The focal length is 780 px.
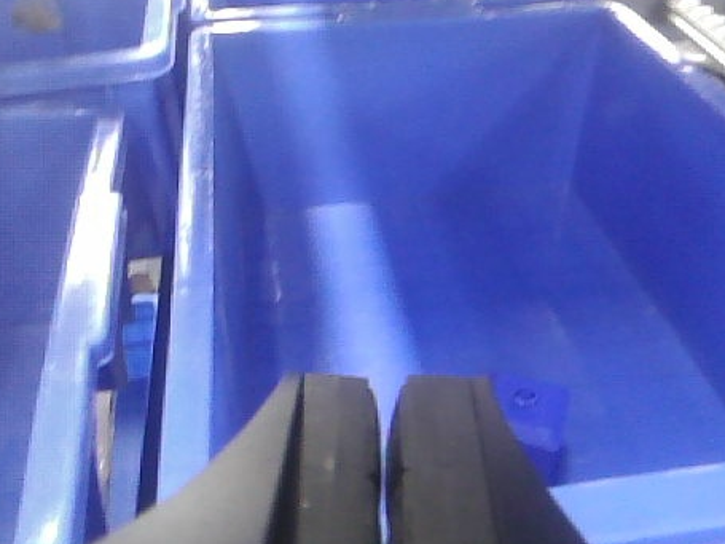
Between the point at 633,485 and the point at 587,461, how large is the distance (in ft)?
0.71

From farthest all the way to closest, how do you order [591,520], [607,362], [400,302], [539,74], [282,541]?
1. [539,74]
2. [400,302]
3. [607,362]
4. [591,520]
5. [282,541]

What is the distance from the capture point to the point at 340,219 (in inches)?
27.37

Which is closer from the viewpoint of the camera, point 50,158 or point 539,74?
point 50,158

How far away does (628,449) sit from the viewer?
49.1 cm

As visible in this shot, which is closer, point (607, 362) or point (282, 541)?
point (282, 541)

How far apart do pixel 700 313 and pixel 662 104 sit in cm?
15.0

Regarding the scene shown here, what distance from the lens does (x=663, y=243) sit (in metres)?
0.58

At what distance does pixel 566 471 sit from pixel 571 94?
0.34 meters

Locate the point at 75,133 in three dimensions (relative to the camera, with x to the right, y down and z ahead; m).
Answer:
(-0.186, -0.090, 0.514)

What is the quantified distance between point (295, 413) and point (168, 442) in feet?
0.64

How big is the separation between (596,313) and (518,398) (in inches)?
7.27

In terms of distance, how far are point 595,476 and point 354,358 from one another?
0.17m

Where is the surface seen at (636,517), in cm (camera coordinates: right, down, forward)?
(9.1, 8.2, 26.9)

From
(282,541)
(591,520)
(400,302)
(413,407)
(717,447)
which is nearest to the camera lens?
(282,541)

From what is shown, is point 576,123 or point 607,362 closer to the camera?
point 607,362

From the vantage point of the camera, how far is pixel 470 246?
666 millimetres

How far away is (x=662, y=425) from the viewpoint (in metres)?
0.51

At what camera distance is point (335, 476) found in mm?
99

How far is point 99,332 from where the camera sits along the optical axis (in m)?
0.34

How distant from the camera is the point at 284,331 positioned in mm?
579

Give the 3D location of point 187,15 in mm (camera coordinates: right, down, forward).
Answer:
(-143, -210, 644)

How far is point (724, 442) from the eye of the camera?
0.49 meters
